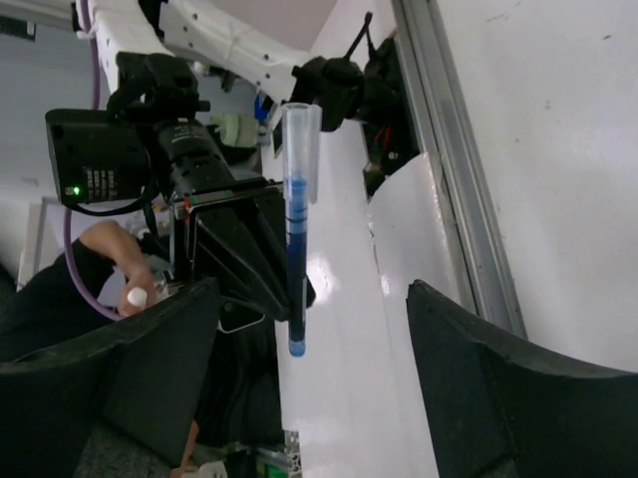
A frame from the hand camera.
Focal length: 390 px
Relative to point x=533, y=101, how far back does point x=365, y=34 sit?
Approximately 268 mm.
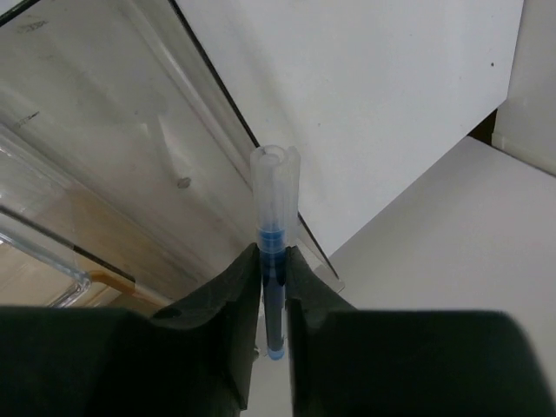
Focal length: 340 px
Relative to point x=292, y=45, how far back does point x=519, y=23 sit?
Approximately 106 mm.
